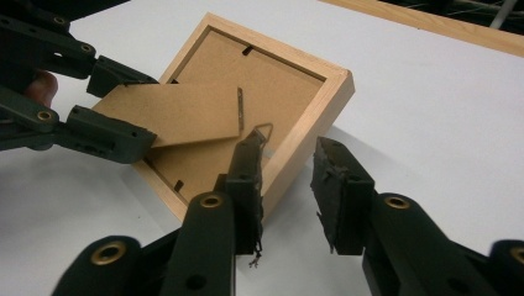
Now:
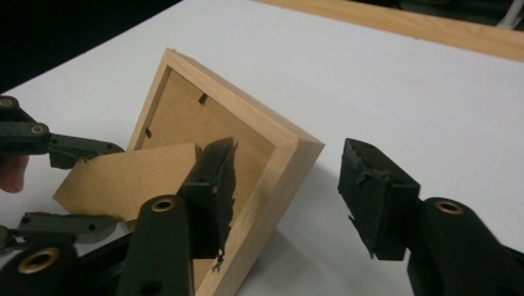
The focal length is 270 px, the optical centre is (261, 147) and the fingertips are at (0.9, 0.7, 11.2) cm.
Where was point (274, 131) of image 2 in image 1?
[325, 66]
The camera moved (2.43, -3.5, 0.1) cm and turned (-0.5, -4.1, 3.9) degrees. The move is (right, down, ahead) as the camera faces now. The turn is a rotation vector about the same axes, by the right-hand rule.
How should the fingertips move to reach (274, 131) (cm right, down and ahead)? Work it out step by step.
Match in image 1: (325, 66)
Lens distortion: small
With the camera's turn undone = (325, 66) rotated by (0.5, 4.1, -3.9) degrees = (340, 57)
Parallax in y = 57 - 131 = -74 px
Pixels from centre = 57 - 147 = -90 px
Depth = (focal length * move down - pixels from centre * move ahead) / parallax = (270 * (-3.5) - (-90) * 0.1) / (-74) = (-945 - (-9)) / (-74) = -936 / (-74) = 12.6 cm
Right of the camera = (x - centre x) * depth / focal length = (274 - 261) * 12.6 / 270 = 0.6 cm
Down from the camera = (y - centre y) * depth / focal length = (131 - 147) * 12.6 / 270 = -0.7 cm
From the fingertips = (right, down, depth) - fingertips = (0.6, -0.7, 12.6) - (0.9, 0.7, 11.2) = (-0.3, -1.4, 1.4) cm
Between the fingers? no
